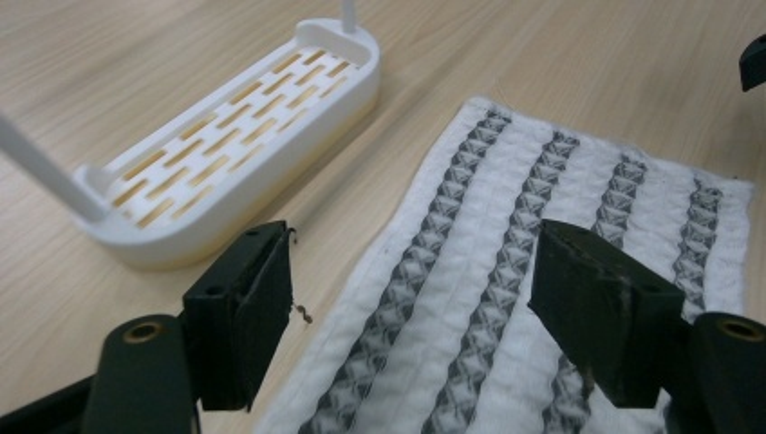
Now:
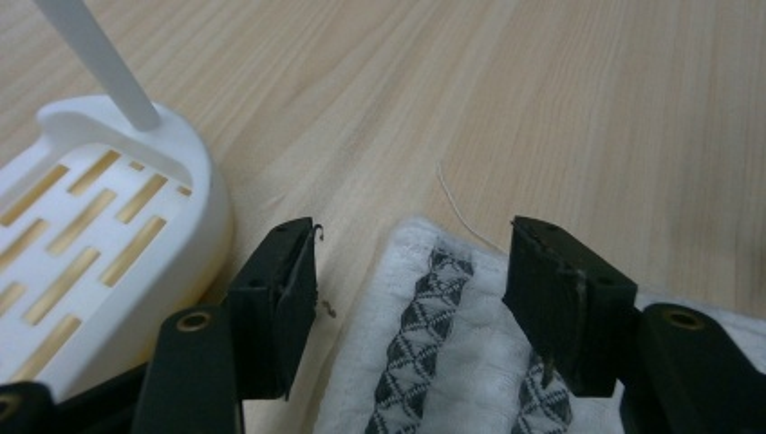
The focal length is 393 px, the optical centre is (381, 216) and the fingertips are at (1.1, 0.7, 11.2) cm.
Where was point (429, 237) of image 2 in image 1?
[487, 104]
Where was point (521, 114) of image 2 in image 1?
[553, 60]
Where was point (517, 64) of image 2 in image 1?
[555, 35]
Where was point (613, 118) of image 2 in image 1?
[616, 67]
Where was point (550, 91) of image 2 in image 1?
[575, 50]
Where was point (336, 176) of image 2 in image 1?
[436, 79]
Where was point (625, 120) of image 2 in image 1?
[624, 69]
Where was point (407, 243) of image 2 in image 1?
[475, 105]
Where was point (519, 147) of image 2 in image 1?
[549, 75]
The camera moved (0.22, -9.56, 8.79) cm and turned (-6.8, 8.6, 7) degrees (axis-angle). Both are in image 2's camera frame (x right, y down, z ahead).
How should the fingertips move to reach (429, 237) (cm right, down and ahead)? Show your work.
Same point in image 1: (487, 104)
Lens distortion: small
With the camera's turn undone = (487, 104) rotated by (6.8, -8.6, -7) degrees = (412, 46)
Disparity in y = 46 - 237 = -191 px
Pixels from centre = 46 - 216 = -170 px
Depth = (focal length · move down - pixels from centre · move ahead) / disparity = (393 · (-9.56) - (-170) · 8.79) / (-191) = (-3757.08 - (-1494.3)) / (-191) = -2262.78 / (-191) = 11.8 cm
Right of the camera = (x - centre x) · depth / focal length = (429 - 381) · 11.8 / 393 = 1.4 cm
Down from the camera = (y - centre y) · depth / focal length = (237 - 216) · 11.8 / 393 = 0.6 cm
Offset = (right, down, depth) - fingertips = (1.4, 0.6, 11.8) - (1.1, 0.7, 11.2) = (0.3, -0.1, 0.6) cm
Between the fingers? maybe
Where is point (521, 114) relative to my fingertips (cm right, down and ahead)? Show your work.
Same point in image 1: (553, 60)
Lens distortion: small
With the camera's turn undone = (553, 60) rotated by (6.8, -8.6, -7) degrees = (472, -4)
Disparity in y = -4 - 114 = -118 px
Pixels from centre = -4 - 216 = -220 px
Depth = (focal length · move down - pixels from centre · move ahead) / disparity = (393 · (-9.56) - (-220) · 8.79) / (-118) = (-3757.08 - (-1933.8)) / (-118) = -1823.28 / (-118) = 15.5 cm
Right of the camera = (x - centre x) · depth / focal length = (521 - 381) · 15.5 / 393 = 5.5 cm
Down from the camera = (y - centre y) · depth / focal length = (114 - 216) · 15.5 / 393 = -4.0 cm
Offset = (right, down, depth) - fingertips = (5.5, -4.0, 15.5) - (1.1, 0.7, 11.2) = (4.4, -4.7, 4.3) cm
Between the fingers? no
